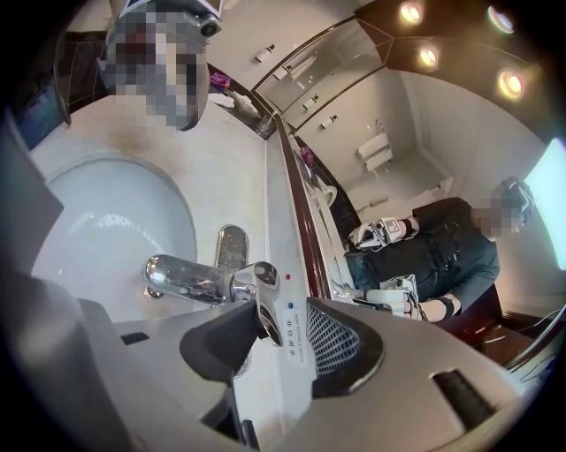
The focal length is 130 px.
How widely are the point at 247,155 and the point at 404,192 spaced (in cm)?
178.8

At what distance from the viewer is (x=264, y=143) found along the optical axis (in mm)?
650

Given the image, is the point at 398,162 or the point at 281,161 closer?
the point at 281,161

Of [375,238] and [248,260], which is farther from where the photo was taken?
[375,238]

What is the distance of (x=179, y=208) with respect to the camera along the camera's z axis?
0.205m

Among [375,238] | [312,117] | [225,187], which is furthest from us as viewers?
[312,117]

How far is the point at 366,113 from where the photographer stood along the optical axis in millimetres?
948

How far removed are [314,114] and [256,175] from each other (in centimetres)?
110.1

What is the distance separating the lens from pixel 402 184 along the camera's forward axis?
1281mm

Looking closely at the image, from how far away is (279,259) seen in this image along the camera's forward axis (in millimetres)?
282

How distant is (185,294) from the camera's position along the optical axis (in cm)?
9.9

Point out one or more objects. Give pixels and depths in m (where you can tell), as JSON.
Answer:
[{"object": "basin", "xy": [116, 222]}, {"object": "lever", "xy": [257, 296]}, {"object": "spout", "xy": [181, 278], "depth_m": 0.097}]

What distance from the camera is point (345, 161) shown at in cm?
140.2

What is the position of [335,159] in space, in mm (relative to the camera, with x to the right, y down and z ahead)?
(596, -790, 1392)

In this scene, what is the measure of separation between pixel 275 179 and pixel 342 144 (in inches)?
50.31

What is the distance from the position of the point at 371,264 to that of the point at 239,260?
67.5cm

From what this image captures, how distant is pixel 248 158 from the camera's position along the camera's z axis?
1.484ft

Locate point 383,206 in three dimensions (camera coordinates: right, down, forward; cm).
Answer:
(122.8, -26.4, 142.1)
